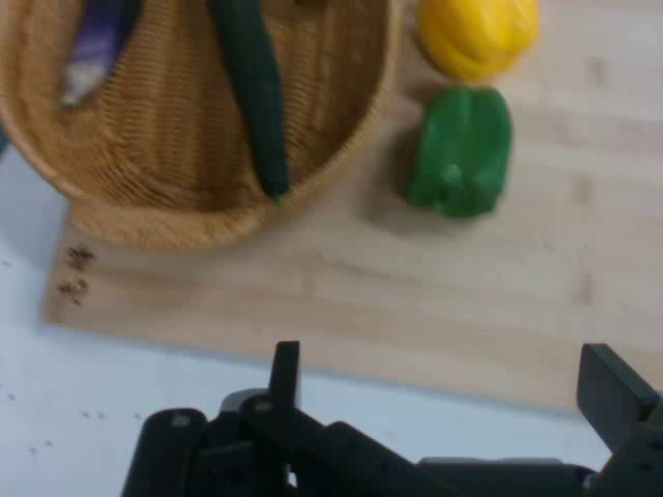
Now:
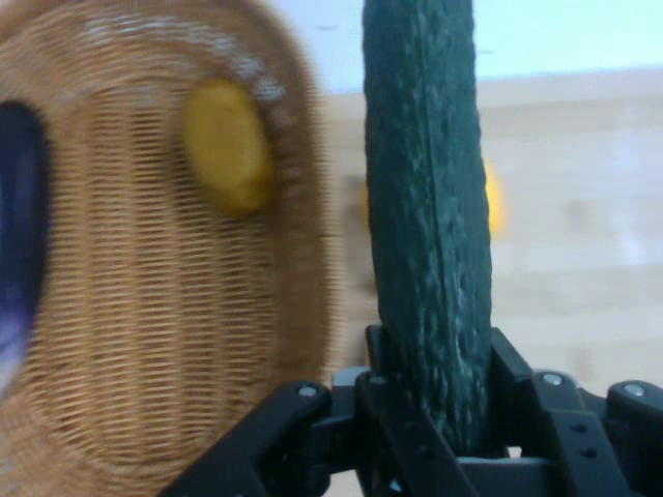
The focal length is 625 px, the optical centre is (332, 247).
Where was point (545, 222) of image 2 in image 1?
[572, 69]
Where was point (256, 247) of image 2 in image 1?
[320, 37]
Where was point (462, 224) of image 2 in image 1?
moved
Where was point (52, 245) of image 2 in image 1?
[147, 0]
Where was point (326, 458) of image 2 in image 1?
moved
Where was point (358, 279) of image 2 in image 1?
[402, 83]
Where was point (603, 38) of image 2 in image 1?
out of view
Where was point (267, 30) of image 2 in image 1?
out of view
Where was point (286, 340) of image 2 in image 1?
[331, 113]
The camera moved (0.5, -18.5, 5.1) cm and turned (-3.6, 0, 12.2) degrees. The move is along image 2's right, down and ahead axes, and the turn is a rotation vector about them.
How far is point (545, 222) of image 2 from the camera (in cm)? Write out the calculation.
In image 1: (572, 69)
Lens distortion: small
Without the rotation = (572, 69) rotated by (3.6, 0, -12.2) degrees = (529, -22)
Shift in y = -22 - 222 = -244 px
Pixels from centre = -22 - 247 = -269 px
Depth = (focal length * move down - pixels from centre * move ahead) / shift = (625 * (-18.5) - (-269) * 5.1) / (-244) = (-11562.5 - (-1371.9)) / (-244) = -10190.6 / (-244) = 41.8 cm
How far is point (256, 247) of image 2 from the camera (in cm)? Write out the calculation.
In image 1: (320, 37)
Lens distortion: small
Without the rotation = (320, 37) rotated by (3.6, 0, -12.2) degrees = (270, 0)
Shift in y = 0 - 247 = -247 px
Pixels from centre = 0 - 247 = -247 px
Depth = (focal length * move down - pixels from centre * move ahead) / shift = (625 * (-18.5) - (-247) * 5.1) / (-247) = (-11562.5 - (-1259.7)) / (-247) = -10302.8 / (-247) = 41.7 cm
